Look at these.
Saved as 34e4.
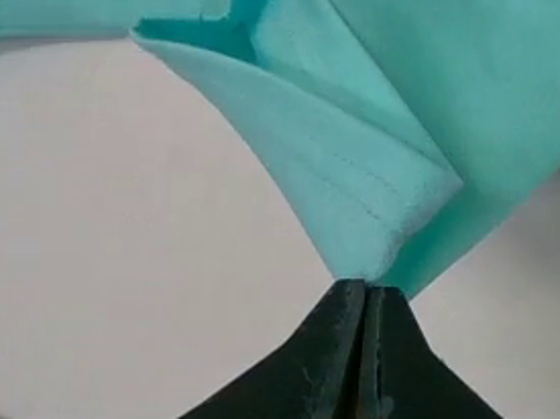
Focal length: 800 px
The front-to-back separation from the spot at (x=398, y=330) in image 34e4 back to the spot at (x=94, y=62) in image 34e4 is 30 centimeters.
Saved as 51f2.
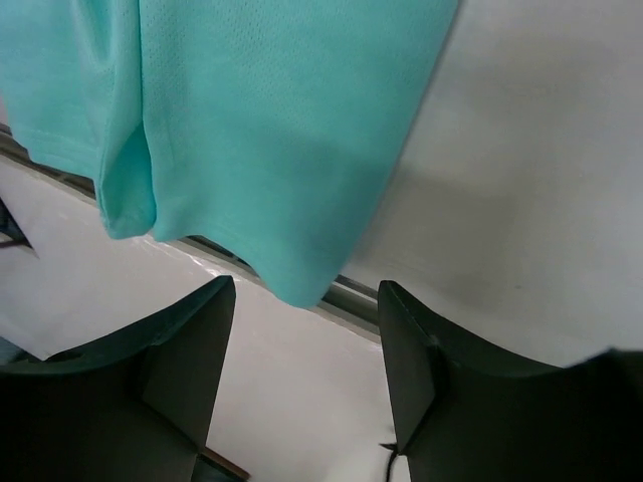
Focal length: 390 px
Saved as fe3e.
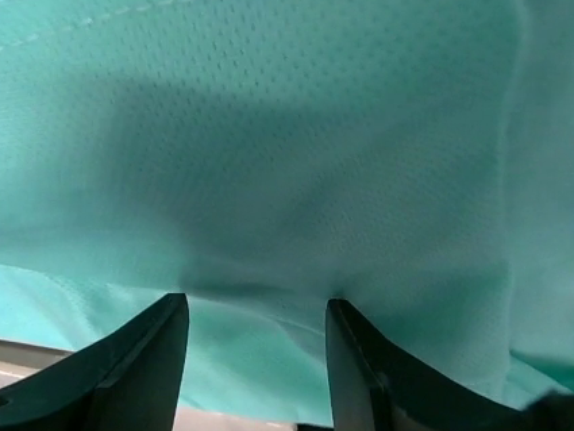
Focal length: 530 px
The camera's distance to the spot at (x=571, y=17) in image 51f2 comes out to 10 centimeters.
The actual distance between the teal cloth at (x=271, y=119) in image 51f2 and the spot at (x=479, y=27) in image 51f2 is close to 8 centimeters.
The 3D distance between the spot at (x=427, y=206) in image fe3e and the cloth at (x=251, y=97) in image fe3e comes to 4 centimeters.
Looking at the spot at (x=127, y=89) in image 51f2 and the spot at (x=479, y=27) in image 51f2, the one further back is the spot at (x=127, y=89) in image 51f2.
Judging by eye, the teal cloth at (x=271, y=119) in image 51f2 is 16 centimeters from the camera.
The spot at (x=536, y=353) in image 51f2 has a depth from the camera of 18 centimeters.
